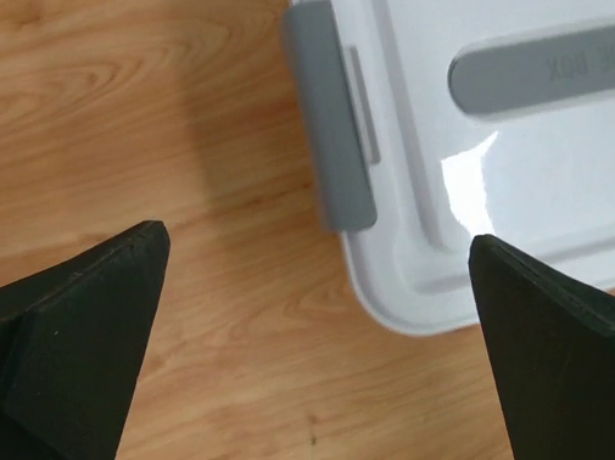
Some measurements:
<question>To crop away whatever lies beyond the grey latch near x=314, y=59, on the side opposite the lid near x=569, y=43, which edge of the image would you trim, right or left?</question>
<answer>left</answer>
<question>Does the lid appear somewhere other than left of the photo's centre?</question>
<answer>yes</answer>
